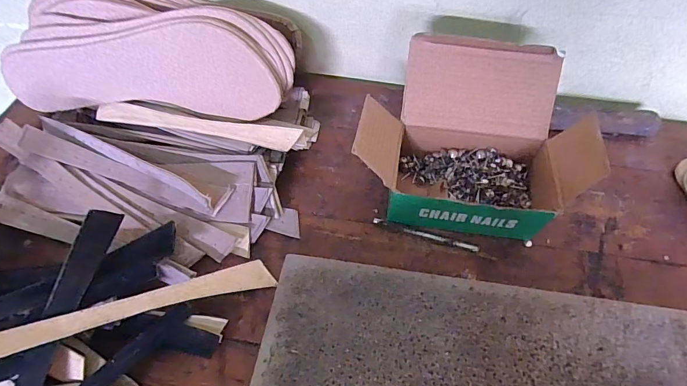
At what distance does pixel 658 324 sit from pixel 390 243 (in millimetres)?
194

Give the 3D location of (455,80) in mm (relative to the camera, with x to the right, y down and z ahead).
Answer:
(89, -90, 317)

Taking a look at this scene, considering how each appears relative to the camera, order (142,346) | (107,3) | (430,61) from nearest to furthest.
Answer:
(142,346), (430,61), (107,3)

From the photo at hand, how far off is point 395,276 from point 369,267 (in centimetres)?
2.0

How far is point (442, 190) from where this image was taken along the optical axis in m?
0.333

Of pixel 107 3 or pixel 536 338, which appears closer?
pixel 536 338

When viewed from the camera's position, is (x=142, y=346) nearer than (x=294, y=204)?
Yes

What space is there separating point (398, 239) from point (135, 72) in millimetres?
271

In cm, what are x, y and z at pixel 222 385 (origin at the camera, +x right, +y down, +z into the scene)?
(-8.1, 12.9, 27.1)

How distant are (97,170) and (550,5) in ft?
1.322

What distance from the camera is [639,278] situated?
312 mm

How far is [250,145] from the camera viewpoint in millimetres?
337

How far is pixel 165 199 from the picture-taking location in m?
0.328

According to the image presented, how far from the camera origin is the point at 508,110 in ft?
1.050

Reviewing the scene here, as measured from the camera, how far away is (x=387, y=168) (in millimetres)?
298

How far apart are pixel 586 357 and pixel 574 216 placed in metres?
0.121

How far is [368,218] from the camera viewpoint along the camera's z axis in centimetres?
33.6

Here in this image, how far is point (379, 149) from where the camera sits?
0.296 metres

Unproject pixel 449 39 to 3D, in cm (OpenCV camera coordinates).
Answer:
(8.0, -11.6, 30.2)

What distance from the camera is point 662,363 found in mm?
262

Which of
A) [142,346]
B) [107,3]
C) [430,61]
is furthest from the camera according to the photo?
[107,3]

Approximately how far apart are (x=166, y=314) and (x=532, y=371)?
0.807 feet

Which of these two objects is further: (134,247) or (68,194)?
(68,194)
